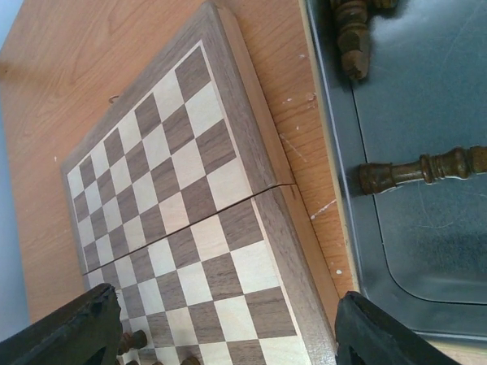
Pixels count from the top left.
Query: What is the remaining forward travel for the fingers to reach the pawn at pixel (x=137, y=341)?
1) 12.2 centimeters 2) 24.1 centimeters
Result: 1
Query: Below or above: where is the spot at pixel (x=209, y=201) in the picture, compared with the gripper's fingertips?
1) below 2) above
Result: 2
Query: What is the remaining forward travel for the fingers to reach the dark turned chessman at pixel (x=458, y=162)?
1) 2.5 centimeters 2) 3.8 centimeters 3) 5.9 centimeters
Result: 3
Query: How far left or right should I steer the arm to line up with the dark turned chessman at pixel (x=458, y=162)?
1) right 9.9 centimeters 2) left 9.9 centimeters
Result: 1
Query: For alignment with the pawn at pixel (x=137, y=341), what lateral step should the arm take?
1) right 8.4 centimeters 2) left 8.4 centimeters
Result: 2
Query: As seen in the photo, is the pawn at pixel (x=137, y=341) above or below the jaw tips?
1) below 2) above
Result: 1
